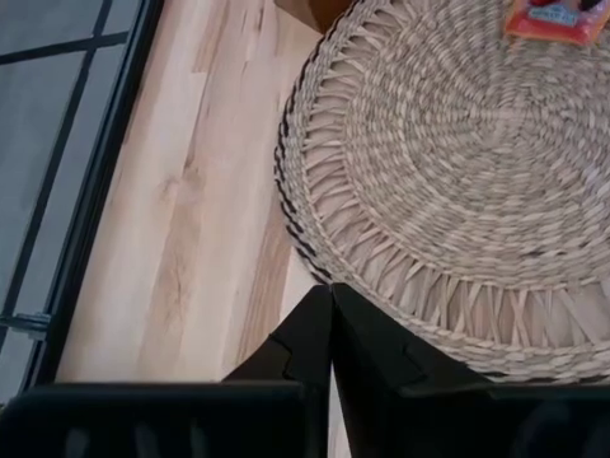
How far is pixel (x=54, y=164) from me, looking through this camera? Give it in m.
1.81
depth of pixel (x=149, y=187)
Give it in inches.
16
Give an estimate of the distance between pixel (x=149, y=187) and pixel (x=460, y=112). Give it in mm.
297
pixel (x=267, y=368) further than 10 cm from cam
No.
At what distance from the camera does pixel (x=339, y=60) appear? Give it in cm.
37
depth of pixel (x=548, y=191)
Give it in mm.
275
